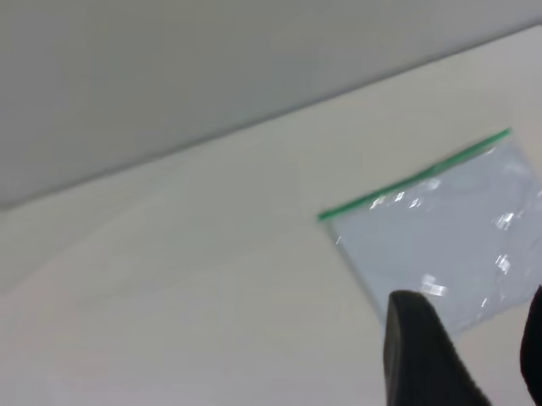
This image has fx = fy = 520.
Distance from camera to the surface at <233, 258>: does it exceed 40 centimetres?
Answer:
Yes
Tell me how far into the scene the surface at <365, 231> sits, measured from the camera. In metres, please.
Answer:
0.75 metres
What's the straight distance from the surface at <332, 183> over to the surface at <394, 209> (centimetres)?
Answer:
10 centimetres
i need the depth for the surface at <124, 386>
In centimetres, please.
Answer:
67 centimetres
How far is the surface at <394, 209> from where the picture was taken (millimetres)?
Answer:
758 millimetres
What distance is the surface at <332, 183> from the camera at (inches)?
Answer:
31 inches
